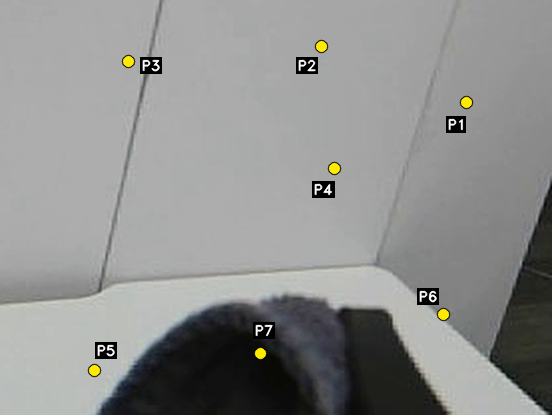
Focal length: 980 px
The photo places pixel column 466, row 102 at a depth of 134.5 centimetres.
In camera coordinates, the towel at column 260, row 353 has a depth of 10.6 centimetres.
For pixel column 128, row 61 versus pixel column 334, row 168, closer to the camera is pixel column 128, row 61.
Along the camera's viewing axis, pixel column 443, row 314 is 154.0 centimetres out.
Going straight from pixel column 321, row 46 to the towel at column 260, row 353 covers 106.5 centimetres.
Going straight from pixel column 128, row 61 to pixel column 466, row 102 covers 53.1 centimetres.
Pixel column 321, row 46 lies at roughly 114.9 centimetres from the camera.
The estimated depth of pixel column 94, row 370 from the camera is 98.4 centimetres.
